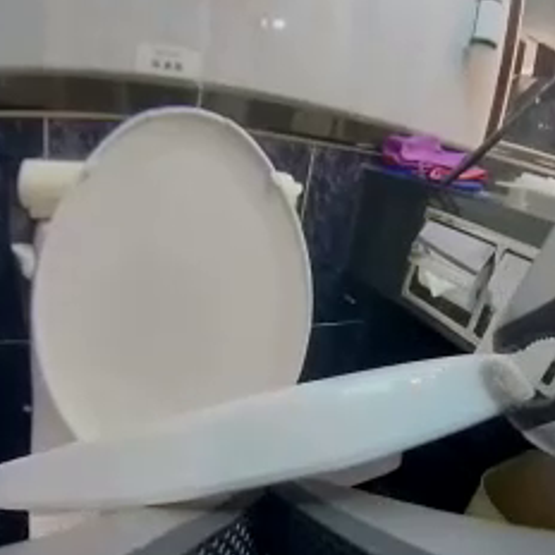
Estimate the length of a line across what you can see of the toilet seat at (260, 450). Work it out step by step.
True size ≈ 2.1 cm
Edge pixels: (250, 398), (267, 487)
Size in pixels = √((267 - 250)² + (487 - 398)²) = 91 px
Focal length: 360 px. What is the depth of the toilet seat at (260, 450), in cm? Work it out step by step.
Depth = focal length · true size / size in pixels = 360 · 2.1 / 91 = 8.3 cm
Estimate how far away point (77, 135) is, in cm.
49.6
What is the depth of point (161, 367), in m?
0.45
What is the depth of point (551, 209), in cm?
59.7
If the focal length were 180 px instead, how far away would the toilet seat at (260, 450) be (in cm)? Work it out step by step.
Depth = focal length · true size / size in pixels = 180 · 2.1 / 91 = 4.2 cm
